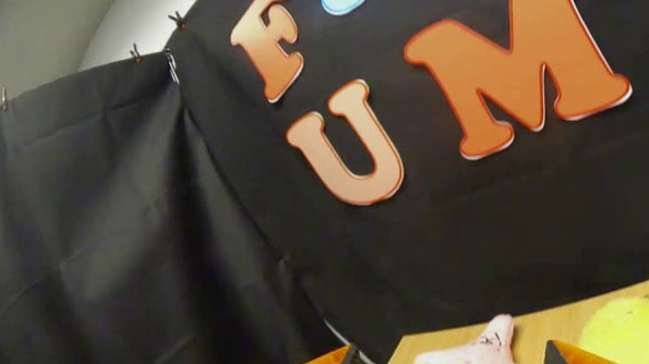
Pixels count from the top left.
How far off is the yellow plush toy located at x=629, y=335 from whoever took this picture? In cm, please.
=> 30.4 centimetres
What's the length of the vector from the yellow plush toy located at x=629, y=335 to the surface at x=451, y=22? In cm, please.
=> 71.5 centimetres
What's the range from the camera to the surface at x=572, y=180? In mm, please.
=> 567 millimetres
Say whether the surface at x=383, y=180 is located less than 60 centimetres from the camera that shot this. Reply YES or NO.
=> NO
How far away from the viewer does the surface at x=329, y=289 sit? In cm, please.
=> 112.2 centimetres
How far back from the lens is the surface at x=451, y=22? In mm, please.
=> 625 millimetres
